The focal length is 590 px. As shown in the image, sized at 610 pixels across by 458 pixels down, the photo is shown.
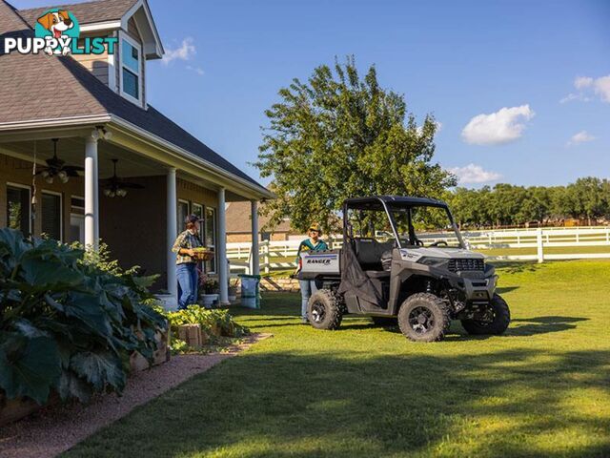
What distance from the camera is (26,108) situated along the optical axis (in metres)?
9.01

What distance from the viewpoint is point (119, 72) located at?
12.6 metres

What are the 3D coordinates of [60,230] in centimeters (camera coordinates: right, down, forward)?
(-518, 3, 1241)

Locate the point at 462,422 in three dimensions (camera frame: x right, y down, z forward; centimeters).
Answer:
(107, 131, 399)

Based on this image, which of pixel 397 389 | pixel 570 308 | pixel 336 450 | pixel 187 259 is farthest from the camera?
pixel 570 308

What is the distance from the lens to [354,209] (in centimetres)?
899

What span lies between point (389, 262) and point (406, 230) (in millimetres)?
948

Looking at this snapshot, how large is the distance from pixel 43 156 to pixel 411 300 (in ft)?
25.7

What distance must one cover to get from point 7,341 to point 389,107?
20829mm

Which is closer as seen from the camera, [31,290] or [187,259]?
[31,290]

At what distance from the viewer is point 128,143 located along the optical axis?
9.71 metres

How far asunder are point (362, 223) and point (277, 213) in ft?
39.5

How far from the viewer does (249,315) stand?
1166 centimetres

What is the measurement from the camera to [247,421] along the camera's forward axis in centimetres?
408

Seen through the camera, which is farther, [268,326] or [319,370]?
[268,326]

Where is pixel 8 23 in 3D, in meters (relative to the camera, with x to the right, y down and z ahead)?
(-6.08, -4.21, 11.99)

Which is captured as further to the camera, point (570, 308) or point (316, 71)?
point (316, 71)

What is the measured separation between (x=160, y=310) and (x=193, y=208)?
9.32m

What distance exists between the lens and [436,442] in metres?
3.60

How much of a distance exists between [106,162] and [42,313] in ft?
28.5

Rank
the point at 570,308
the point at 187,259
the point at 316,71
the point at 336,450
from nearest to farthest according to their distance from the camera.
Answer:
the point at 336,450 < the point at 187,259 < the point at 570,308 < the point at 316,71

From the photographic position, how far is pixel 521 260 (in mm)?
23891

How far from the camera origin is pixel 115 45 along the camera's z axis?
12523 mm
